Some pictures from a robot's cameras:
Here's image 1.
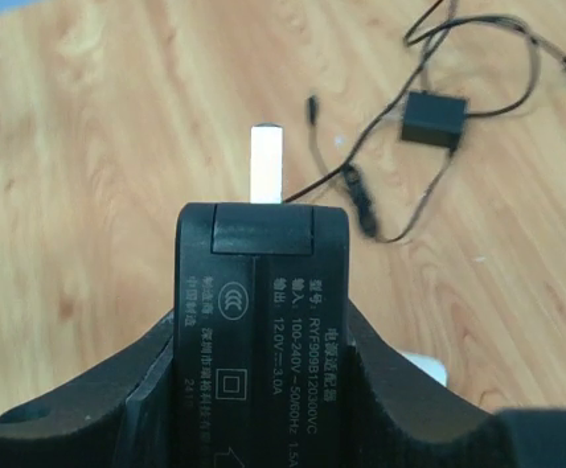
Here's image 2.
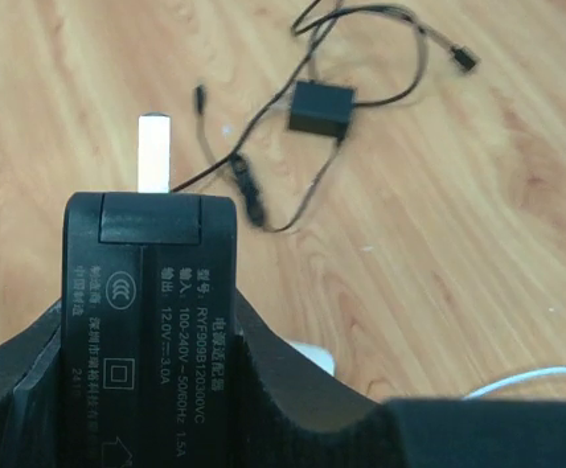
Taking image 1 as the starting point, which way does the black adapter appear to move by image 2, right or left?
left
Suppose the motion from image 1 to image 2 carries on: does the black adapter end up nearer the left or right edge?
left
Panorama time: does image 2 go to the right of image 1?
yes
